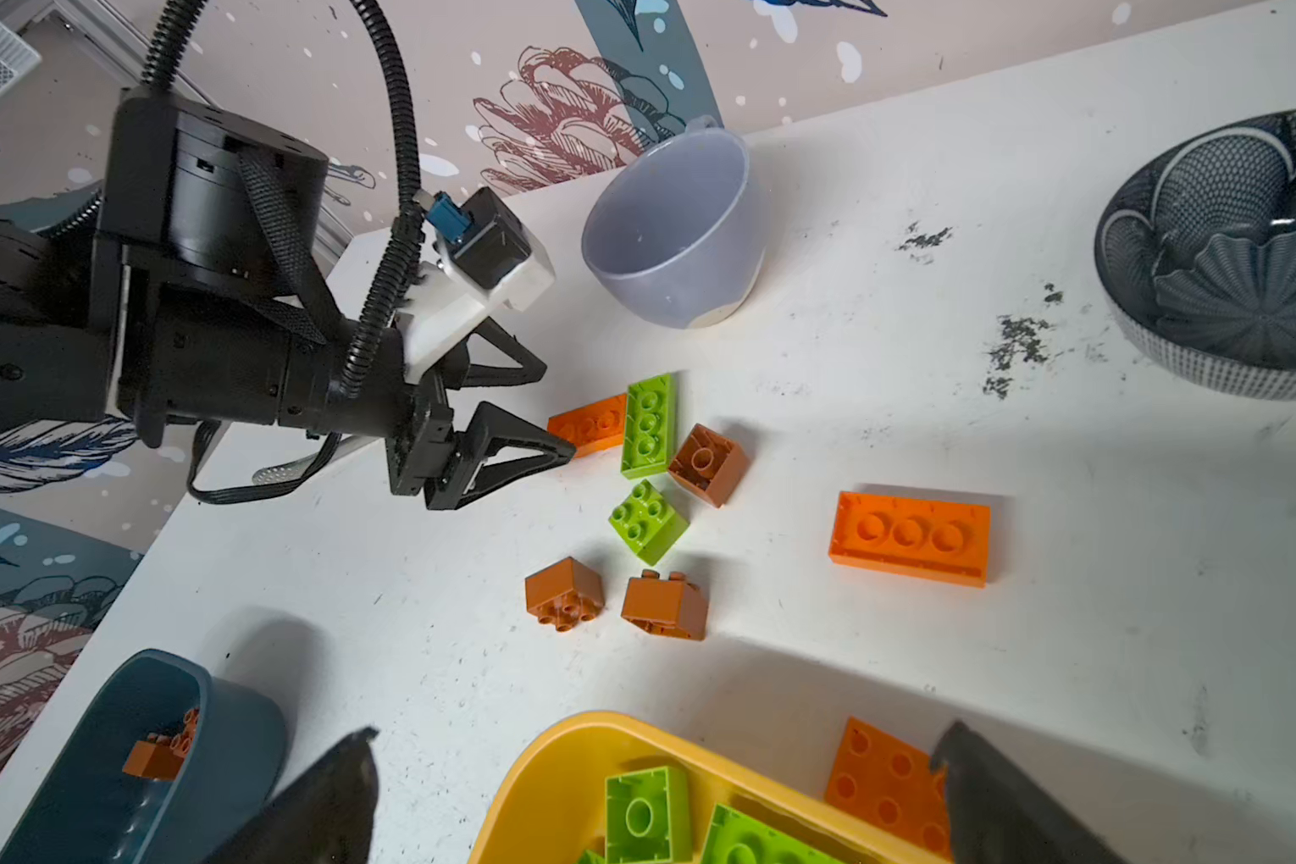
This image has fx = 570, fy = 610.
From the green square at x=650, y=826, the spot where the brown block at x=711, y=462 is lies, in the camera's frame, 3 centimeters to the right, 14 centimeters up and 8 centimeters forward.
The position of the small brown lego at x=667, y=606, relative to the green square at x=650, y=826 in the camera's left/right, up/down and forward/back directions, is 1 centimeter to the right, 7 centimeters up and 4 centimeters forward.
